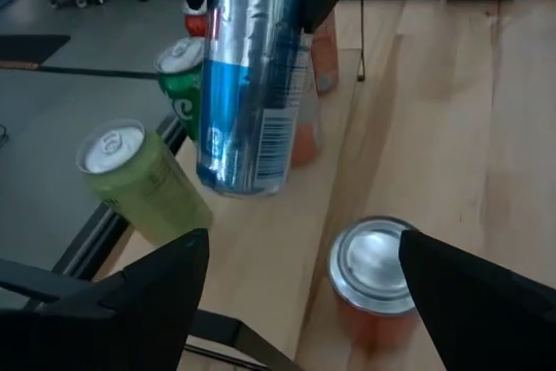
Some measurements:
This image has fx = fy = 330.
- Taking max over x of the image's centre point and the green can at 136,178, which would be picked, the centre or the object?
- The centre.
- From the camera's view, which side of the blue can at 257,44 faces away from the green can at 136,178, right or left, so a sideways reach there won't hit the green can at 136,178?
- Right.
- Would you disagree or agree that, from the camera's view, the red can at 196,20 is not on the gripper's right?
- Agree.
